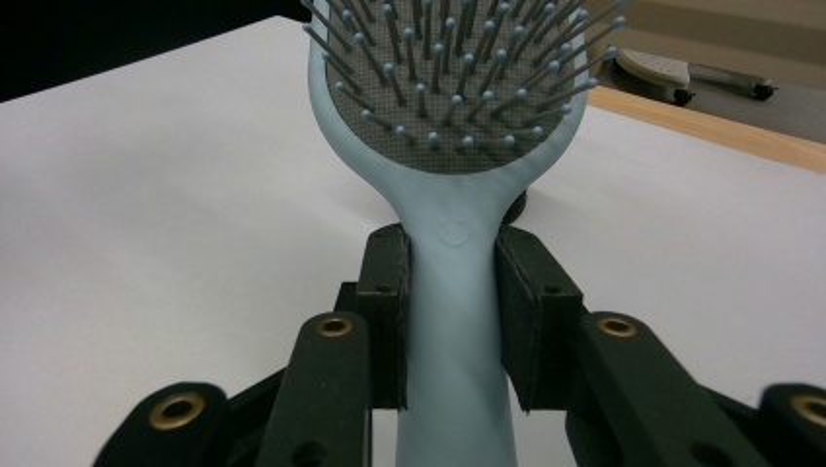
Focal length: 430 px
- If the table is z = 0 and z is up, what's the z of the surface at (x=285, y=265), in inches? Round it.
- ~0 inches.
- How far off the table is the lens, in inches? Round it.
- ~7 inches.
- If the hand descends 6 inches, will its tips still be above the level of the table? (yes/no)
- No.
